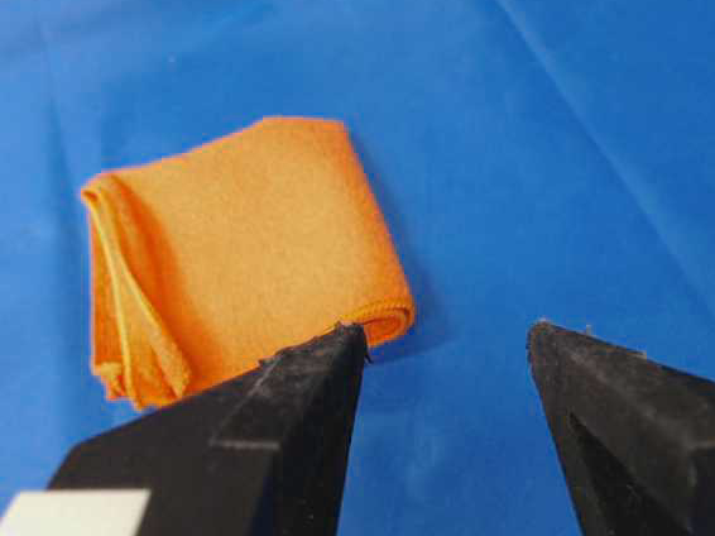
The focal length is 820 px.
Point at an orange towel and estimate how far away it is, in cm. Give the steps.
Position in the image: (241, 250)
Edges: (92, 295), (382, 214)
Size in pixels = √((382 − 92)² + (295 − 214)²) = 301 px
Actual size ≈ 13.7 cm
Distance = focal length × actual size / size in pixels = 820 × 13.7 / 301 = 37.3 cm
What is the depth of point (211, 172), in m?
0.403
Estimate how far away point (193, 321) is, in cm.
35.8
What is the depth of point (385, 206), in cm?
40.6
